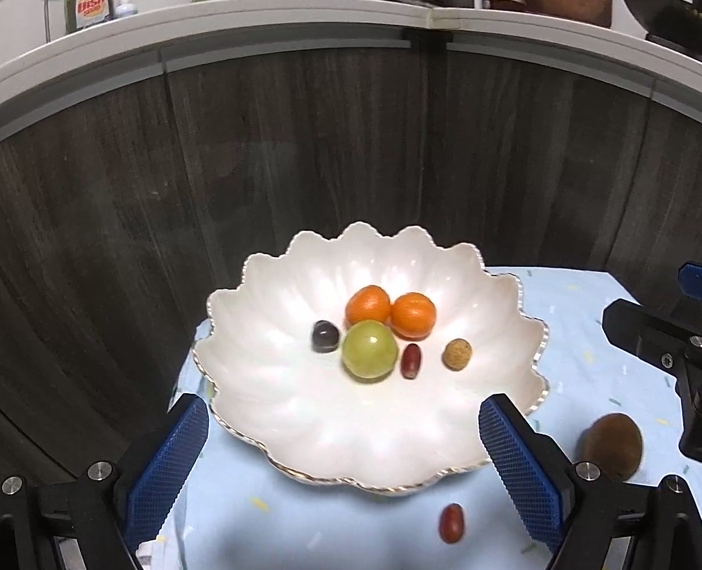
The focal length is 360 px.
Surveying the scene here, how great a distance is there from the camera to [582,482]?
6.2cm

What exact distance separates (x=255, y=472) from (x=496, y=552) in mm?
189

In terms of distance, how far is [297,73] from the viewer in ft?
1.33

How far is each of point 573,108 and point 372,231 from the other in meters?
0.35

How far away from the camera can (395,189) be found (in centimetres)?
64.4

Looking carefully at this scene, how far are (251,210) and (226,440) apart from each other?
0.31 meters

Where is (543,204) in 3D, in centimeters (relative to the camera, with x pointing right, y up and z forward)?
(30.6, 13.0, 50.2)

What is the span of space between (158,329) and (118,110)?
29.5 centimetres

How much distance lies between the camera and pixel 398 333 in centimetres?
34.2

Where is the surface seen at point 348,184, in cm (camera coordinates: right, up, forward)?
(-0.3, 16.2, 56.2)

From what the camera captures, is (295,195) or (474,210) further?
(474,210)

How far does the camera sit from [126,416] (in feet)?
1.51

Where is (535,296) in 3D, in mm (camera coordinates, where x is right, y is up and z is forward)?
(224, -13, 392)

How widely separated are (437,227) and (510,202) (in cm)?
18.5

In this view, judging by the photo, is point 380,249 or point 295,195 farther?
point 295,195

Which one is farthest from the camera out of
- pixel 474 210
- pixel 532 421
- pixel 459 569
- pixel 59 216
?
pixel 474 210

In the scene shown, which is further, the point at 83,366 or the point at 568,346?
the point at 83,366

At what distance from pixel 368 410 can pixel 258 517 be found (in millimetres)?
123

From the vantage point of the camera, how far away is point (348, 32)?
417 mm

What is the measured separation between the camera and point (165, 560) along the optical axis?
170 millimetres

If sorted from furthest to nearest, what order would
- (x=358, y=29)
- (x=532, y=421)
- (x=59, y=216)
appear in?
(x=358, y=29) > (x=59, y=216) > (x=532, y=421)

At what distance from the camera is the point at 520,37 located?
1.240ft

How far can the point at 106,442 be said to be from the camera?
1.464ft
